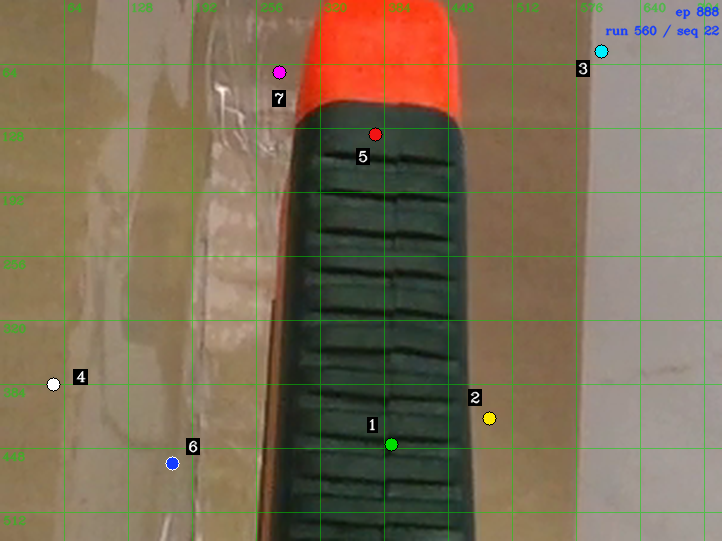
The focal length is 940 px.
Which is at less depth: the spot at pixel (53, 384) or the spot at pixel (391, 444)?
The spot at pixel (391, 444)
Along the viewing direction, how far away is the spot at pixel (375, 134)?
7.1 cm
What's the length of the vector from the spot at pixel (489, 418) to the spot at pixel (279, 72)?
7.1 cm
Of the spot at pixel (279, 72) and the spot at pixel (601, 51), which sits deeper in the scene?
The spot at pixel (601, 51)
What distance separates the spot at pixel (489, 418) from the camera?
16.4 cm
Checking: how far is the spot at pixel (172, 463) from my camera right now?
15.8 cm
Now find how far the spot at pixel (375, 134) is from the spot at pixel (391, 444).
2.3 cm
